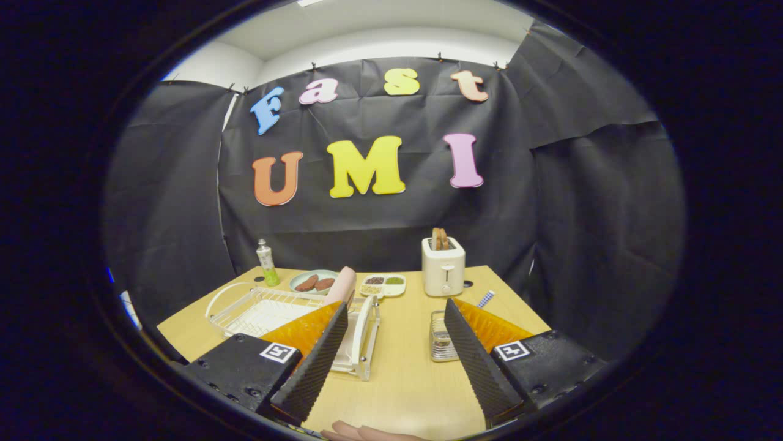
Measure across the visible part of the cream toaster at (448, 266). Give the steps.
Actual span ≈ 12.9 cm
Edges: (422, 267), (464, 266)
Span in the image = sqrt((464 - 422)^2 + (267 - 266)^2) = 42 px
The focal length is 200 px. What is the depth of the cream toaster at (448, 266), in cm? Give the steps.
Depth = focal length * actual span / span in the image = 200 * 12.9 / 42 = 61.4 cm
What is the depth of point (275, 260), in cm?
88.7
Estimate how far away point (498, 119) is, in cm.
81.0
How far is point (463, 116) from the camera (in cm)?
82.8
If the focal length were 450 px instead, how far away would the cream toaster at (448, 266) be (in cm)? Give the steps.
Depth = focal length * actual span / span in the image = 450 * 12.9 / 42 = 138.2 cm
